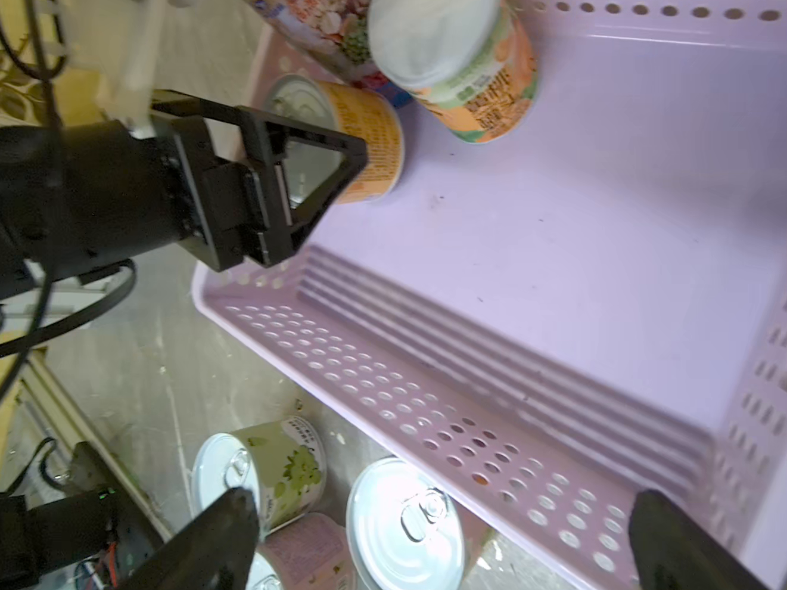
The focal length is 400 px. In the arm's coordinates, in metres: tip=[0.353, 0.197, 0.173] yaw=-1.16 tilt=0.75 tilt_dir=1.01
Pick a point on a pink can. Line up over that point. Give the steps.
Pink can: at (302, 573)
Going straight down, the gripper lands at: (565, 407)
Error right in the image: about -0.172 m
Error up in the image: about -0.112 m
Image right, in the arm's axes = (cos(yaw), sin(yaw)) = (cos(-1.16), sin(-1.16)) = (0.399, -0.917)
Image up, in the arm's axes = (-sin(yaw), cos(yaw)) = (0.917, 0.399)
Move = error right * image right + error up * image up = -0.172 * (0.399, -0.917) + (-0.112) * (0.917, 0.399) = (-0.171, 0.113) m
New position = tip + move = (0.353, 0.197) + (-0.171, 0.113) = (0.182, 0.310) m
Distance to move = sqrt((-0.171)^2 + 0.113^2) = 0.205 m
Lined up to begin with (within 0.02 m)? 0.205 >= 0.02, so no
